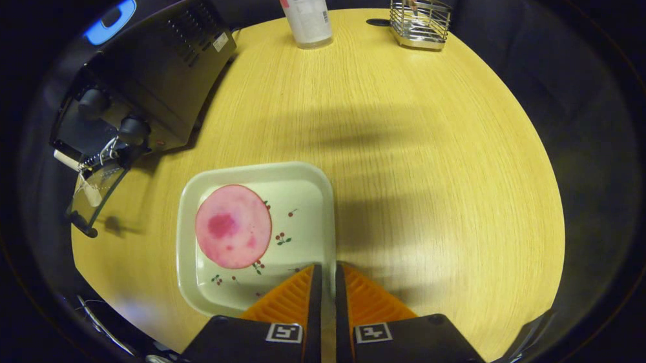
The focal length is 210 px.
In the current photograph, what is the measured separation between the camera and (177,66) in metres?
0.159

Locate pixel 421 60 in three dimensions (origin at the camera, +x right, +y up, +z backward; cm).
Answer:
(12.6, 18.2, -20.9)

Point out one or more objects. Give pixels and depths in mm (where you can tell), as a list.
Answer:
- toaster oven (157, 68)
- wire basket (420, 23)
- clear bottle (303, 7)
- cream square plate (308, 204): 168 mm
- pink round slice (234, 226): 169 mm

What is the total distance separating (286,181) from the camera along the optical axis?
0.585 feet

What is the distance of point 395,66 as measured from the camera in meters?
0.210

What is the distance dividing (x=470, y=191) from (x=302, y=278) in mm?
151

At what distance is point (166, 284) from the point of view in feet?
0.552

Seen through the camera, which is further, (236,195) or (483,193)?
(236,195)

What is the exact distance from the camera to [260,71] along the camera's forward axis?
255 mm

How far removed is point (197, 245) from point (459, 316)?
0.248m

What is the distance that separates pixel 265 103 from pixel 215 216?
15.2 cm

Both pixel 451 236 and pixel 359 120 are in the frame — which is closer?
pixel 451 236

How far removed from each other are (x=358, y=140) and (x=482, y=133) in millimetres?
127

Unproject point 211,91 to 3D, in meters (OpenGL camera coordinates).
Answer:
(-0.170, 0.159, -0.263)

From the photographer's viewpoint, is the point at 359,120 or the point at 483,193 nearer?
the point at 483,193

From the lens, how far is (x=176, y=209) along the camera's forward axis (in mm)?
197

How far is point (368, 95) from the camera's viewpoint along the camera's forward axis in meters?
0.199

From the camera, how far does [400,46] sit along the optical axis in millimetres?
227
